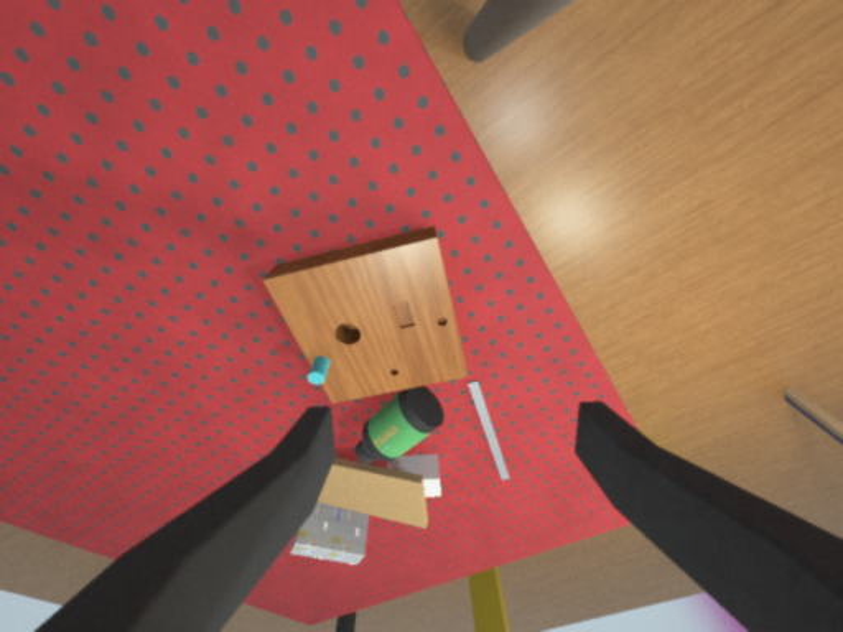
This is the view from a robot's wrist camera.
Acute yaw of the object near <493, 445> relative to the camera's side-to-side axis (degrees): 71
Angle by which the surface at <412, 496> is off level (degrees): 15
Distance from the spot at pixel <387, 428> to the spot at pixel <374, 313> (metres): 0.15
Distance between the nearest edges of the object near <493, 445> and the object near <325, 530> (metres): 0.23
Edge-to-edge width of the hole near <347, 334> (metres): 0.03
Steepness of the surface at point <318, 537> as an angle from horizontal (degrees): 90
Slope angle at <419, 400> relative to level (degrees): 89
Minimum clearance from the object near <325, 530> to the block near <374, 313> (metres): 0.26
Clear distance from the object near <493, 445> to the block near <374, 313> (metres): 0.04
